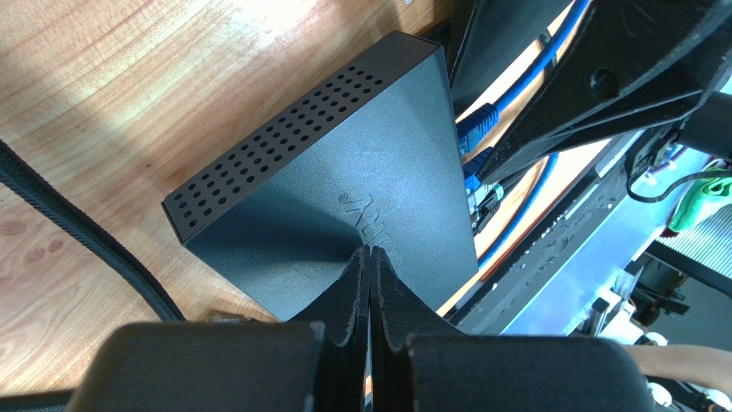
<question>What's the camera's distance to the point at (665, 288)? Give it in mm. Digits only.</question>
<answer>4182</answer>
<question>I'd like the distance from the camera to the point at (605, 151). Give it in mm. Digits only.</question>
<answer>362</answer>
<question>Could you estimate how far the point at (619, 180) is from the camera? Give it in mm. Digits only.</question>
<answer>416</answer>
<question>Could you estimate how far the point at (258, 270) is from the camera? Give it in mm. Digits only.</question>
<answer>122</answer>
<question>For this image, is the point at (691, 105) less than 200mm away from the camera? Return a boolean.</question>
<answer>True</answer>
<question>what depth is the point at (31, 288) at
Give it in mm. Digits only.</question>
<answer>112</answer>
